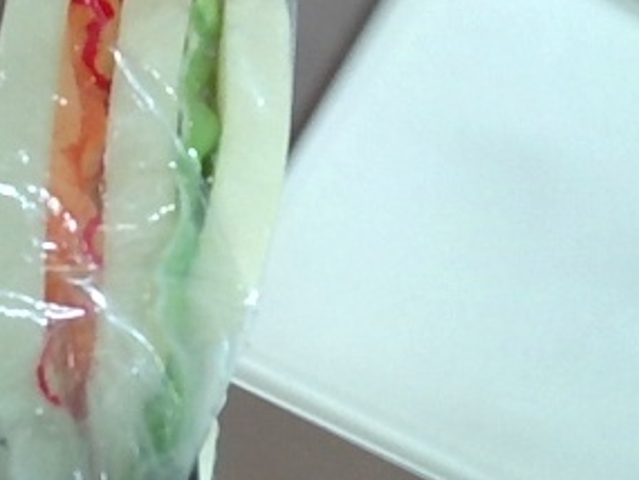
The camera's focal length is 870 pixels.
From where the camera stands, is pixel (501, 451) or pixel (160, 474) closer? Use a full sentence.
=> The nearer to the camera, of pixel (501, 451) and pixel (160, 474), is pixel (160, 474).
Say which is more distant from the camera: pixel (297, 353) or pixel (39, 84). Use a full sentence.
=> Of pixel (297, 353) and pixel (39, 84), the more remote from the camera is pixel (297, 353).
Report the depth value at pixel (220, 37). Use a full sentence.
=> Looking through the camera, pixel (220, 37) is about 14.6 centimetres away.
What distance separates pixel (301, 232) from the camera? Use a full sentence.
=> The z-distance from the camera to pixel (301, 232) is 45.2 centimetres.
